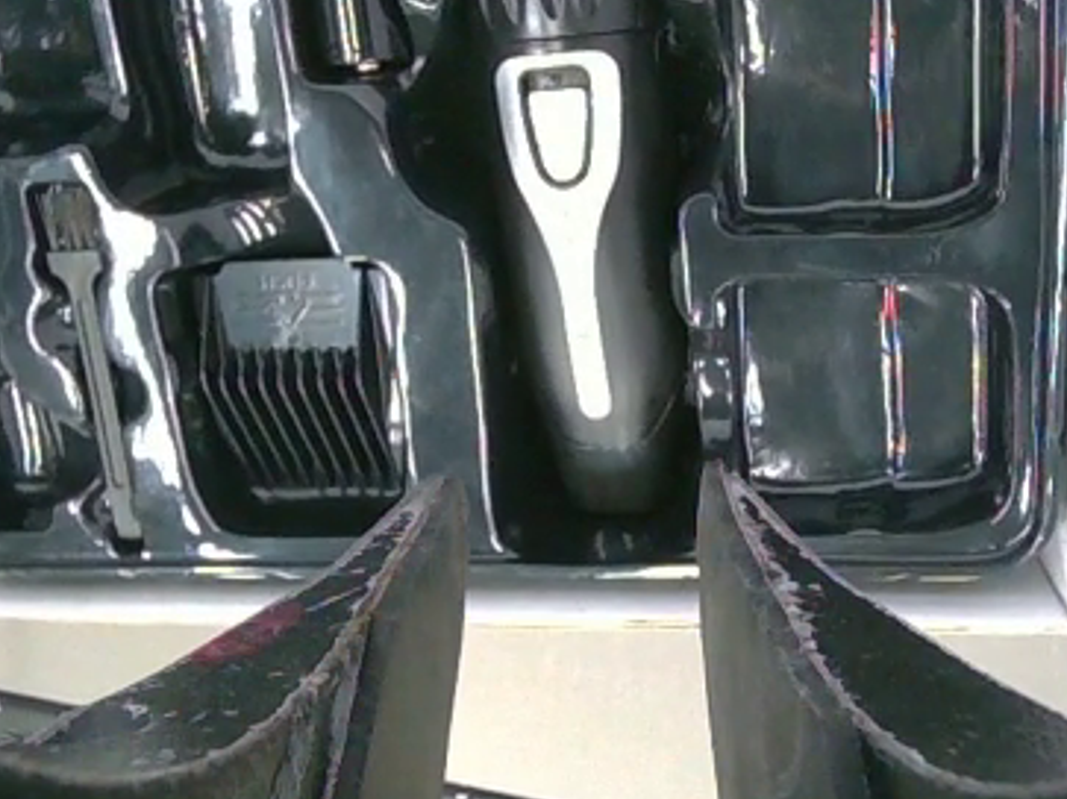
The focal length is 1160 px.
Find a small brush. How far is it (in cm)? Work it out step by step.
Position in the image: (66, 207)
Edge pixels: (64, 187), (116, 536)
Size in pixels = sqrt((116 - 64)^2 + (536 - 187)^2) = 353 px
Actual size ≈ 7.9 cm
Distance from the camera = focal length * actual size / size in pixels = 1160 * 7.9 / 353 = 26.0 cm
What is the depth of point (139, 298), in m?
0.244
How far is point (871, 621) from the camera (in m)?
0.097
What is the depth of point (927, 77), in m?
0.214
